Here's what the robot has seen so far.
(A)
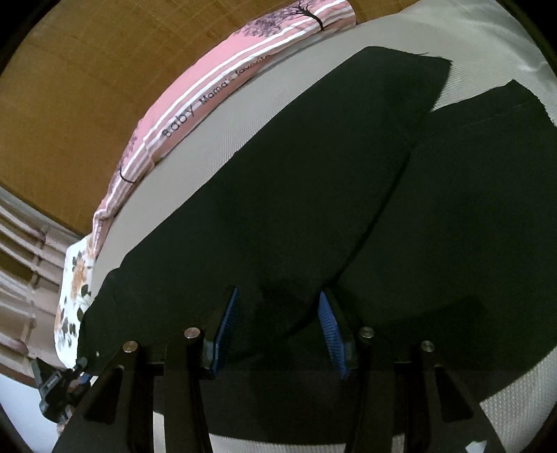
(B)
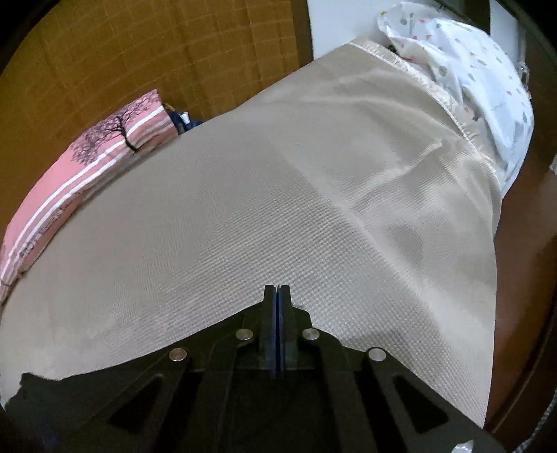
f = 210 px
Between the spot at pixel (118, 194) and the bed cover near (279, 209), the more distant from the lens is the spot at pixel (118, 194).
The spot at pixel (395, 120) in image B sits 32.8 cm from the camera.
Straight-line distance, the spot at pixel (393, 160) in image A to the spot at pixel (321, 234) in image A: 7.2 cm.
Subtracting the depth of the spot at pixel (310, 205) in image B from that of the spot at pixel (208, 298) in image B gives -3.7 cm.
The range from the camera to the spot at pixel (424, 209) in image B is 22.0 cm.
